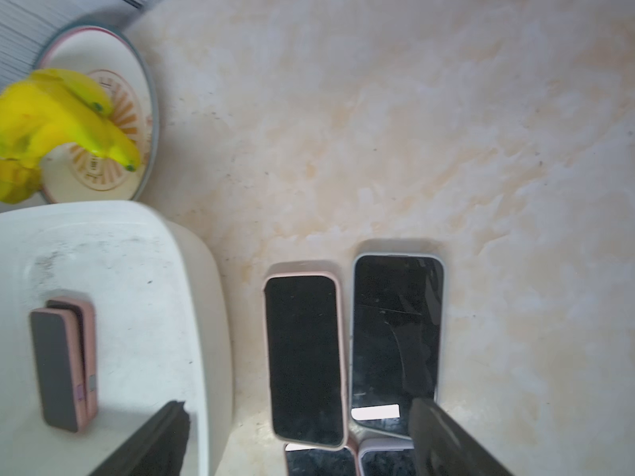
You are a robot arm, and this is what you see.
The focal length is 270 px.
* **fingers to the pink-cased phone at <306, 272> forward along the gripper's axis:** 0.151 m
* **side shift to align with the pink-cased phone at <306, 272>:** right by 0.004 m
